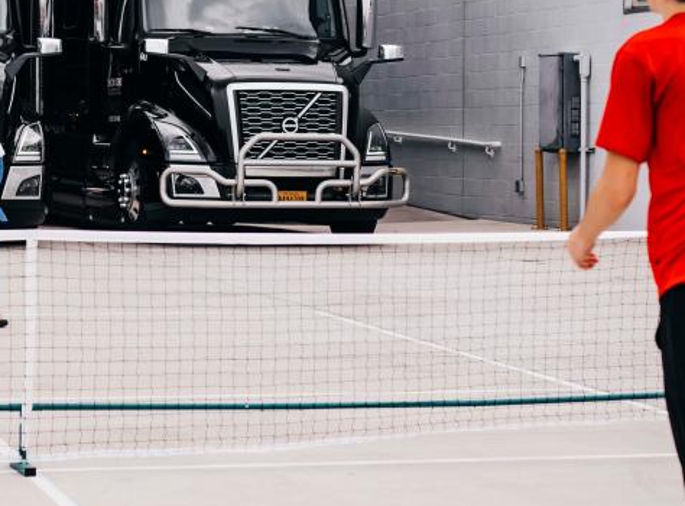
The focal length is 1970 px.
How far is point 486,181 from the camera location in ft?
83.2

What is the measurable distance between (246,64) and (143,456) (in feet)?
40.7

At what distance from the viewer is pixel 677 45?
15.5 ft

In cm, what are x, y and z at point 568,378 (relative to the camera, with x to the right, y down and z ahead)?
(122, 67, 1066)

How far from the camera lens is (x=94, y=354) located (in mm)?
11792

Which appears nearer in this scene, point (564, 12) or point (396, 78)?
point (564, 12)

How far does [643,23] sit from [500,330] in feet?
30.6

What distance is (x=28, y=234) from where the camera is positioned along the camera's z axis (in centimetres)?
856

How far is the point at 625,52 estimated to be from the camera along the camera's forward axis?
4783 mm

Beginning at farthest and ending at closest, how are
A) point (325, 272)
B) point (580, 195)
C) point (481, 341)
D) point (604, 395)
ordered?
1. point (580, 195)
2. point (325, 272)
3. point (481, 341)
4. point (604, 395)

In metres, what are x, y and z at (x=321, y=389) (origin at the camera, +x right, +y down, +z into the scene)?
(-0.11, 0.70, 10.11)

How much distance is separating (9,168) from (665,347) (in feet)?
52.4

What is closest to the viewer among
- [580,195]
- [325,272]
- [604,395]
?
[604,395]

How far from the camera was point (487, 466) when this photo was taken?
814 cm

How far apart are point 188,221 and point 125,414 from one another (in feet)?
35.4

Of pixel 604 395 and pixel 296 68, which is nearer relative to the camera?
pixel 604 395

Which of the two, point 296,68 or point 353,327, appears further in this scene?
point 296,68

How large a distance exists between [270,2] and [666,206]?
16.5 meters

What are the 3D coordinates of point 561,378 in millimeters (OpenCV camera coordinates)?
(1181, 674, 10643)

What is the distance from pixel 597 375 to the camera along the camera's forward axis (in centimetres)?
1081

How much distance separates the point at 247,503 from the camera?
288 inches

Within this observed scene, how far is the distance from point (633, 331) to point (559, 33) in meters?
10.8

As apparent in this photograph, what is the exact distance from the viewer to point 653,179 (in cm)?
482
